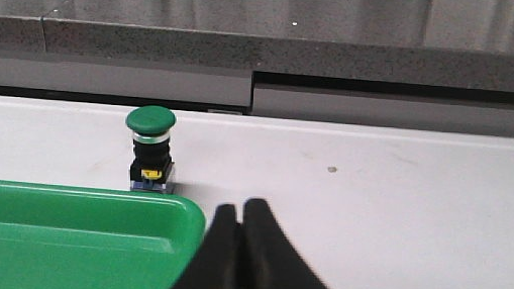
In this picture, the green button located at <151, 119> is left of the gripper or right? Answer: Confirmed: left.
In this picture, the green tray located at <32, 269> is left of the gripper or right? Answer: Confirmed: left.
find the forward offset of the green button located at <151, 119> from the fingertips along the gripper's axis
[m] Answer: Around 0.255 m forward.
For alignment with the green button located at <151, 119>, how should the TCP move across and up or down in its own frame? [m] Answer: Shift 0.071 m left and 0.075 m down.
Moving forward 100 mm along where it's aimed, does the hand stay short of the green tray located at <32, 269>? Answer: yes
